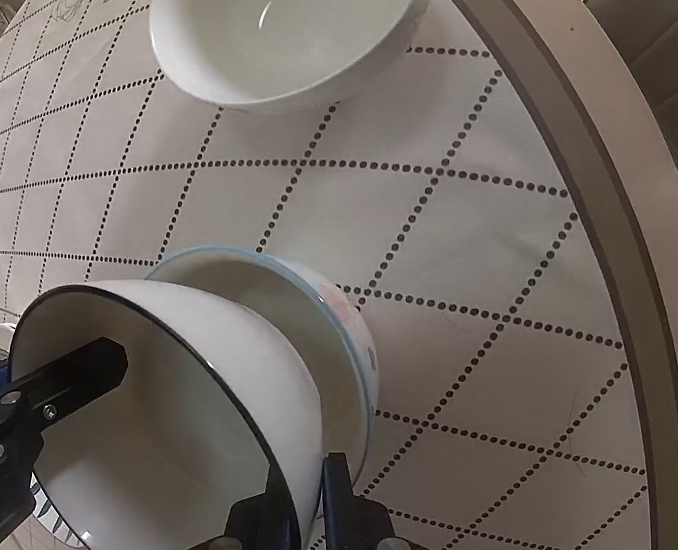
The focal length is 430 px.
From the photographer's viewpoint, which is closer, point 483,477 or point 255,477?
point 255,477

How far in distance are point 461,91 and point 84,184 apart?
236 millimetres

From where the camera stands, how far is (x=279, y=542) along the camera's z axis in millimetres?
74

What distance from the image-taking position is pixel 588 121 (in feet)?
0.489

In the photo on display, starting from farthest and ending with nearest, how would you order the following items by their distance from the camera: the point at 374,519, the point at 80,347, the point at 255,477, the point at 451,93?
the point at 451,93, the point at 255,477, the point at 80,347, the point at 374,519

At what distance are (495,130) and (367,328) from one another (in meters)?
0.103

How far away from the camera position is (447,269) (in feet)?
0.584

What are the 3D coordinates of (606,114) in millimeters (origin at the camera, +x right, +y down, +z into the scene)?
(112, -73, 145)

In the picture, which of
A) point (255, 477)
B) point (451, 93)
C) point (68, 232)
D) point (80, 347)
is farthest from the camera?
point (68, 232)

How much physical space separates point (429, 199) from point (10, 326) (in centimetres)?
28.9

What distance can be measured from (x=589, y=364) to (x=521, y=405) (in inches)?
1.45

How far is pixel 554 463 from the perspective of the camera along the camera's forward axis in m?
0.168

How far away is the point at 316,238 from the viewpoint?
0.197 meters

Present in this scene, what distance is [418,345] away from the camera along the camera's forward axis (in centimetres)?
18.7

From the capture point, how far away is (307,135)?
0.193 m

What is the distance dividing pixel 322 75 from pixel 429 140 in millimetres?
59

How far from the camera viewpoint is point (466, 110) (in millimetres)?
167

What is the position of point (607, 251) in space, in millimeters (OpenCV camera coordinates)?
(111, -15, 153)

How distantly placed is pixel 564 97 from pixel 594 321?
3.72 inches

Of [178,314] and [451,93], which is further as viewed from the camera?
[451,93]

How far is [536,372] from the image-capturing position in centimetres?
16.8

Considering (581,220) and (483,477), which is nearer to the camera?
(581,220)
